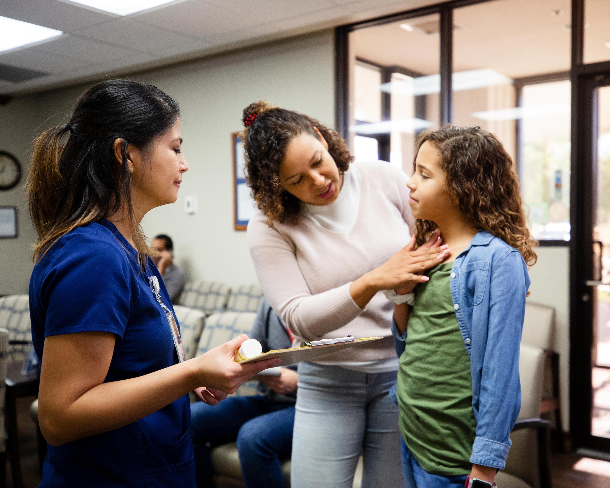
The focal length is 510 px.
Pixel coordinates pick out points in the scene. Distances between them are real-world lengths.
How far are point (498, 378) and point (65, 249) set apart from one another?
0.86 metres

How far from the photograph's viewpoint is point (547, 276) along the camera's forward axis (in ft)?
10.9

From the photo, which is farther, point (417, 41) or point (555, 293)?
point (417, 41)

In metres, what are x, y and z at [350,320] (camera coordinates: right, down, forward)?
(0.12, 0.20, 1.30)

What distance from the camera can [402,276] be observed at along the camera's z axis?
1.17 metres

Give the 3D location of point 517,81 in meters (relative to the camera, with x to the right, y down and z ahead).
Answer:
(1.52, -1.17, 3.65)

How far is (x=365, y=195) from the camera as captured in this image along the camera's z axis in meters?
1.48

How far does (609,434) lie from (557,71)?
2359 mm

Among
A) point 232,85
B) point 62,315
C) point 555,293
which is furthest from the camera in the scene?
point 232,85

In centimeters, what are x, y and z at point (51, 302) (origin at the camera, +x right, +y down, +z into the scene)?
(-41, 9, 82)

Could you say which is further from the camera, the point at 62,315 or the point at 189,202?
the point at 189,202

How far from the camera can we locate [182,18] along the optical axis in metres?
3.69

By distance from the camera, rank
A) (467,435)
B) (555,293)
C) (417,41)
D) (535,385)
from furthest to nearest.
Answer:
(417,41), (555,293), (535,385), (467,435)

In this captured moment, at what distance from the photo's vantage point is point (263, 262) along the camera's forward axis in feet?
4.66

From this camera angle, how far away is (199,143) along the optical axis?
5.00 meters

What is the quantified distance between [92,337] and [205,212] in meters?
4.27

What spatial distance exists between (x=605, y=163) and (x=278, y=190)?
8.75 ft

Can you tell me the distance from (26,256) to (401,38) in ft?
16.1

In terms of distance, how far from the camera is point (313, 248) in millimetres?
1433

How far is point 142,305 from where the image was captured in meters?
0.92

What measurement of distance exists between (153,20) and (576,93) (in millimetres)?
2929

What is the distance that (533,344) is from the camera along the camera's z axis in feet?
10.4

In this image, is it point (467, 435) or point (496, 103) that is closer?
point (467, 435)
